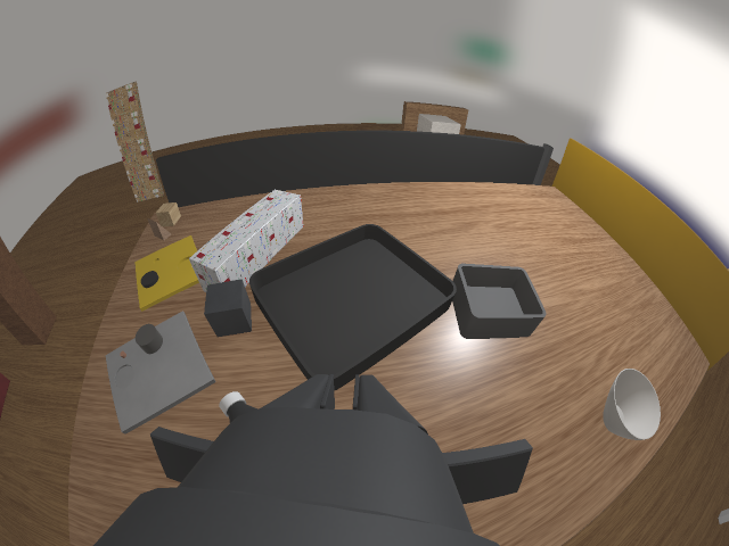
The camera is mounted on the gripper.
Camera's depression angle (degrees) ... 44°
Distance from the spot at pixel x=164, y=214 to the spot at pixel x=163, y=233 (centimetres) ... 5.8 cm
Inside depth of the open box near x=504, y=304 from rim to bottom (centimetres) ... 4.6 cm
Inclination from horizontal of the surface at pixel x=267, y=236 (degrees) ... 90°
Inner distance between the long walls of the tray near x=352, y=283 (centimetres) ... 20.8 cm
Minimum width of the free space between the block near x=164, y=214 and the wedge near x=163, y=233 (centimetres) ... 1.4 cm
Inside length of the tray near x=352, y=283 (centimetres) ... 24.8 cm
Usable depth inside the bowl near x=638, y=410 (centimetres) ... 5.7 cm
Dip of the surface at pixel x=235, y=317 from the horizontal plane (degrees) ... 90°
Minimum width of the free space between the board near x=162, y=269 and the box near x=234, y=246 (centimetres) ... 1.5 cm
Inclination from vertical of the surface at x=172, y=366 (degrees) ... 90°
